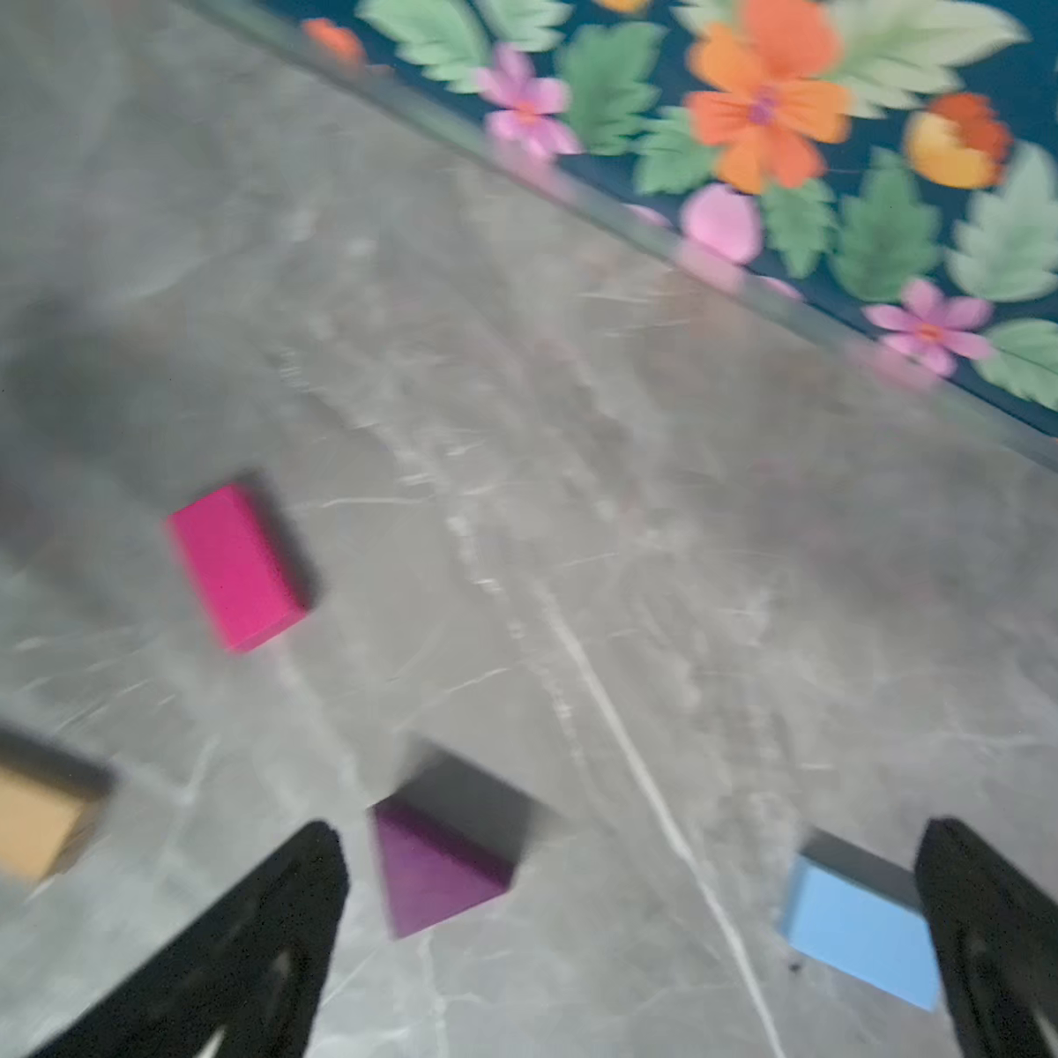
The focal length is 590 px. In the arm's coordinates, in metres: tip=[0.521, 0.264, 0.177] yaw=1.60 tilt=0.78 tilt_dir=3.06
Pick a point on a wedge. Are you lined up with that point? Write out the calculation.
Wedge: pixel (443, 870)
Going straight down, the gripper lands at: (562, 779)
Error right in the picture ~ -0.043 m
Error up in the picture ~ -0.026 m
Picture right, in the arm's axes = (cos(yaw), sin(yaw)) = (cos(1.60), sin(1.60)) = (-0.029, 1.000)
Picture up, in the arm's axes = (-sin(yaw), cos(yaw)) = (-1.000, -0.029)
Move = error right * picture right + error up * picture up = -0.043 * (-0.029, 1.000) + (-0.026) * (-1.000, -0.029) = (0.027, -0.042) m
Goal = tip + move = (0.521, 0.264) + (0.027, -0.042) = (0.548, 0.222) m
Length of the move = sqrt(0.027**2 + (-0.042)**2) = 0.050 m
Lined up (within 0.02 m)? 0.050 >= 0.02, so no
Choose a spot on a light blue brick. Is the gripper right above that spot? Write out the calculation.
Light blue brick: pixel (857, 923)
Going straight down, the gripper lands at: (562, 779)
Error right in the picture ~ 0.117 m
Error up in the picture ~ -0.048 m
Picture right, in the arm's axes = (cos(yaw), sin(yaw)) = (cos(1.60), sin(1.60)) = (-0.029, 1.000)
Picture up, in the arm's axes = (-sin(yaw), cos(yaw)) = (-1.000, -0.029)
Move = error right * picture right + error up * picture up = 0.117 * (-0.029, 1.000) + (-0.048) * (-1.000, -0.029) = (0.045, 0.118) m
Goal = tip + move = (0.521, 0.264) + (0.045, 0.118) = (0.566, 0.382) m
Length of the move = sqrt(0.045**2 + 0.118**2) = 0.126 m
Lined up (within 0.02 m)? 0.126 >= 0.02, so no
